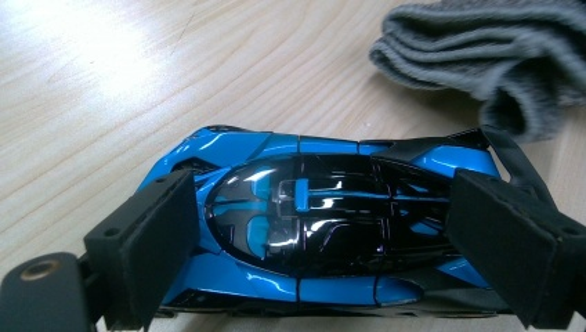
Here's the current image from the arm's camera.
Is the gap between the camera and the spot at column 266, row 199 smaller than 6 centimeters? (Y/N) N
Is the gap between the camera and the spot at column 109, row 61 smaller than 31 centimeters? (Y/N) Y
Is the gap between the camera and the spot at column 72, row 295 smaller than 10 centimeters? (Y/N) Y
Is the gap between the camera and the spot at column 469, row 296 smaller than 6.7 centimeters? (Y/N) N
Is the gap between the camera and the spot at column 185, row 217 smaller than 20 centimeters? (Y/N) Y
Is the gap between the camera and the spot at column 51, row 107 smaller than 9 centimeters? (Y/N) N
